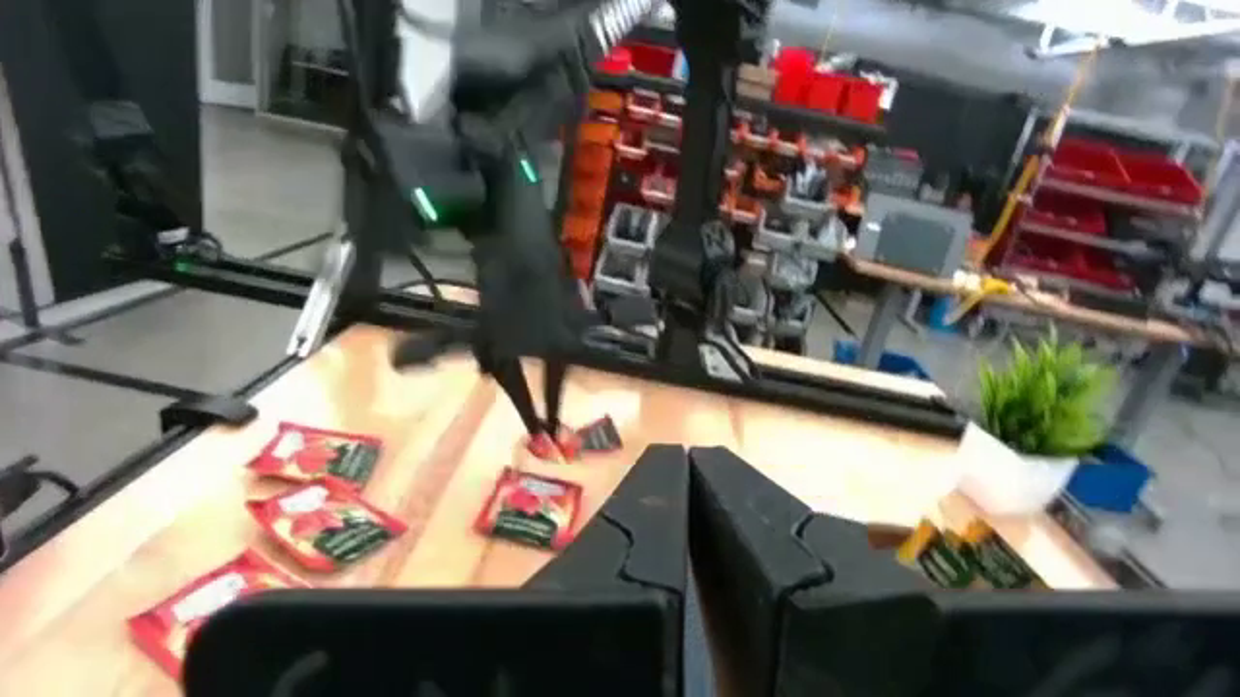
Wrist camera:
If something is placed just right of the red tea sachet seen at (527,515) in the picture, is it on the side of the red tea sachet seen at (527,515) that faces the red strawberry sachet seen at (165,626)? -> no
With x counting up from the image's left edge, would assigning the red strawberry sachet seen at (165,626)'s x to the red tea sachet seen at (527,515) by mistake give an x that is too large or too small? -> too small
